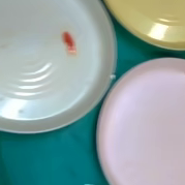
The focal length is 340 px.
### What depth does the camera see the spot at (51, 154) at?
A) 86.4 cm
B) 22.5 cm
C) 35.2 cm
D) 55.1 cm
C) 35.2 cm

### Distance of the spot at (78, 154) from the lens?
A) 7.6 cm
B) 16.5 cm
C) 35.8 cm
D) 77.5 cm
C) 35.8 cm

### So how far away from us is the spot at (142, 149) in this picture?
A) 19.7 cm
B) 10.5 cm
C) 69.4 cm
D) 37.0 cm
D) 37.0 cm

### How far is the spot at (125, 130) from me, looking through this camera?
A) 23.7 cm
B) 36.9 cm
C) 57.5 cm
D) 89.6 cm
B) 36.9 cm

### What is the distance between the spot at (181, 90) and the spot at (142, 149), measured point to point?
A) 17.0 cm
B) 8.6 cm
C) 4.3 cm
B) 8.6 cm

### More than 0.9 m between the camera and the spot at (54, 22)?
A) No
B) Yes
A) No

